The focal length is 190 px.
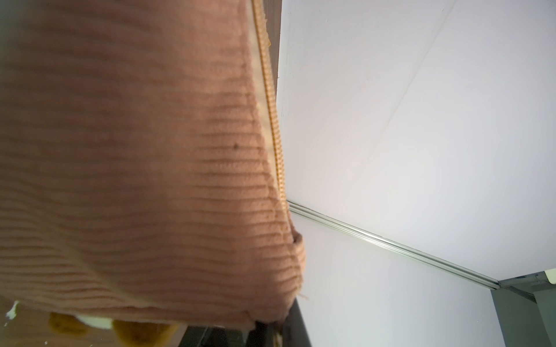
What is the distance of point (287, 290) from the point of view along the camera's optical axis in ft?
0.228

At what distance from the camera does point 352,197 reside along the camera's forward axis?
27.51 inches

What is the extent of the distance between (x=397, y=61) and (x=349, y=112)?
0.136 m

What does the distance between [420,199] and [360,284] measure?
1.121 ft

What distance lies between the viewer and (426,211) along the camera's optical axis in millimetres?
617

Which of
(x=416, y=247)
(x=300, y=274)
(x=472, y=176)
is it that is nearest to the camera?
(x=300, y=274)

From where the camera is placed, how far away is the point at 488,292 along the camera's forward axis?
707 mm

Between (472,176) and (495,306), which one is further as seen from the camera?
(495,306)

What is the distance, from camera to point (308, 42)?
0.436m

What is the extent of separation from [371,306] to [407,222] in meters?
0.297

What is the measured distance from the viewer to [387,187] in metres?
0.611

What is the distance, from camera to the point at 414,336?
616 millimetres

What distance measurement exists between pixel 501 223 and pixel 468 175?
200mm

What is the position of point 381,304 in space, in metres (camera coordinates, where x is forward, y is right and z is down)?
(0.666, 0.358, 0.388)

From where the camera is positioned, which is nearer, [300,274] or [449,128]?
[300,274]

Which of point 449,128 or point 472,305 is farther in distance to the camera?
point 472,305

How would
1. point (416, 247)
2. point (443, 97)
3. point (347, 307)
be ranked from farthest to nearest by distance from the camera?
point (416, 247) → point (347, 307) → point (443, 97)

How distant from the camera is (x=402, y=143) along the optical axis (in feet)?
1.646

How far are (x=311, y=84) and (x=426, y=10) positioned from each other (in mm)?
236

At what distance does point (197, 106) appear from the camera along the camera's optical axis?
52 millimetres

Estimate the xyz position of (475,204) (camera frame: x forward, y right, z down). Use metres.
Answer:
(0.534, 0.545, 0.054)

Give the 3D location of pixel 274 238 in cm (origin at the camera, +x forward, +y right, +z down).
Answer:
(6.9, -0.1, 1.8)

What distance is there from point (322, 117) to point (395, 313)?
25.59 inches
